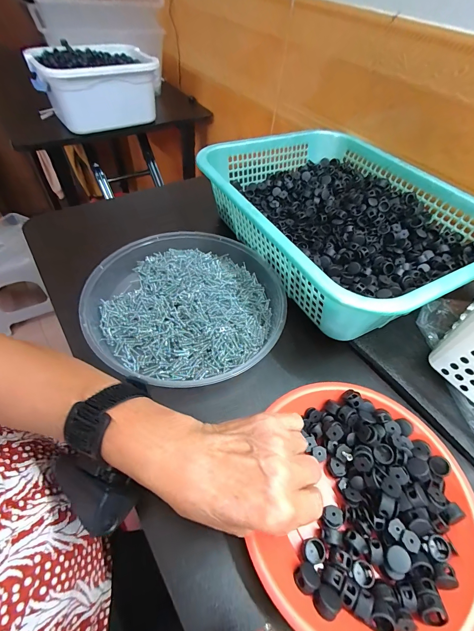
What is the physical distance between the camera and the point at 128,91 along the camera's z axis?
0.680m

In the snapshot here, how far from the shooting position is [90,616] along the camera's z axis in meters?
0.287

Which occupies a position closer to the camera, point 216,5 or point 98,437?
point 98,437

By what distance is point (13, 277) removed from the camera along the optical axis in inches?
41.35

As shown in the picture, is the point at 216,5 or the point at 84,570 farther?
the point at 216,5

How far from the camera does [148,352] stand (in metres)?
0.333

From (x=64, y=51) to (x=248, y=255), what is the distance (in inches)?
28.26

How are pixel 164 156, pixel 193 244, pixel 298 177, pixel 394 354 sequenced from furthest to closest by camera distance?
pixel 164 156 > pixel 298 177 > pixel 193 244 > pixel 394 354

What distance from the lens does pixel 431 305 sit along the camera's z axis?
386 millimetres

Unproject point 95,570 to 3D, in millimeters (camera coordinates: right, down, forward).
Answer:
(-145, 260, 304)

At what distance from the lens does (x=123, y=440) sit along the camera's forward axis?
0.653 feet

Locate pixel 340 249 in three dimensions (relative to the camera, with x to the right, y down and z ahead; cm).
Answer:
(14.8, -9.4, 42.5)

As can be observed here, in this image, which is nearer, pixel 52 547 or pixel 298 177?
pixel 52 547

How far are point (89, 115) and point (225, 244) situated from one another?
0.553 m

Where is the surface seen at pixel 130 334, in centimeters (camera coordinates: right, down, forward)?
(-12.3, 2.2, 34.7)

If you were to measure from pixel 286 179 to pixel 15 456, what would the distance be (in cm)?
54.0

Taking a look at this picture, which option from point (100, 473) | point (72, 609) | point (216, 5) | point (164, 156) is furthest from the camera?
point (164, 156)

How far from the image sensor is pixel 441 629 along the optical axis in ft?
0.672

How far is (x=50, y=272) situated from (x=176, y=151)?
0.857 m

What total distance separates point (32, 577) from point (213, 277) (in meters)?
0.326

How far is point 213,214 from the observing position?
0.560m

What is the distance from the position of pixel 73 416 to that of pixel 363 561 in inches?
9.87

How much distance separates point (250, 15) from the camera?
0.674 m
